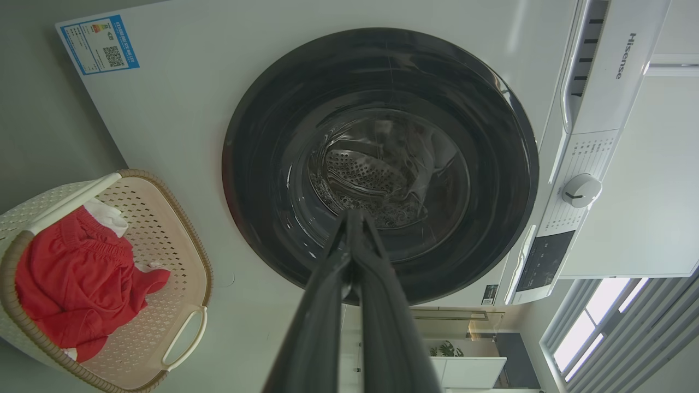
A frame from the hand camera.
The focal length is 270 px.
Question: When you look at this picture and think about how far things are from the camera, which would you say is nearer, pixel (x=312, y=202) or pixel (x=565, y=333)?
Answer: pixel (x=312, y=202)

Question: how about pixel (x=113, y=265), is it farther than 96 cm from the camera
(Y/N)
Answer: N

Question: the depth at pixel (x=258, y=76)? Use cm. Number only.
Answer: 35.0

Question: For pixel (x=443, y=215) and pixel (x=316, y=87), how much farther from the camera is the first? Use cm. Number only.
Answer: 10.4

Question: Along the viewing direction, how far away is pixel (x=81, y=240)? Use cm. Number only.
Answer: 35.7

